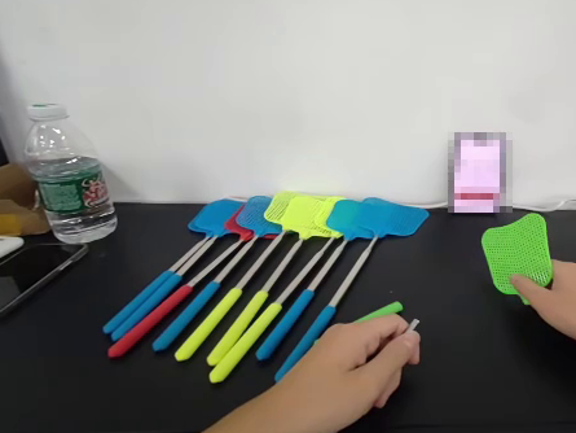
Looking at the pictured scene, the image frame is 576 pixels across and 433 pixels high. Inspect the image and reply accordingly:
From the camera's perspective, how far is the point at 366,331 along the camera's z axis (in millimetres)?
342

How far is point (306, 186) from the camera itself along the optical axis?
0.682 meters

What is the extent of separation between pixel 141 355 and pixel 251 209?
0.272 meters

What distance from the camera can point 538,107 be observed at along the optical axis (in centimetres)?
52.0

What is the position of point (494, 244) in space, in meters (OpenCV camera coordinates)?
(0.239, 0.051, 0.461)

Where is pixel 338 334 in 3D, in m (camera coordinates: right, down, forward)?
(0.042, 0.112, 0.342)

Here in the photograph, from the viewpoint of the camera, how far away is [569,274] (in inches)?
14.49

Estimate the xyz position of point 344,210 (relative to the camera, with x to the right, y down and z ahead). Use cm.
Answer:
(8.5, -0.9, 63.3)

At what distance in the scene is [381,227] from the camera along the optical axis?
587 mm

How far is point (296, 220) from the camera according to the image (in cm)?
61.8

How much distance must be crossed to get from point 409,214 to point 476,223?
0.107m

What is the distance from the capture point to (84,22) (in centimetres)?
60.3

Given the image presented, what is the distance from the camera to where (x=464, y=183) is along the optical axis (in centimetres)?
61.7

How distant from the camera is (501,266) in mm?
444
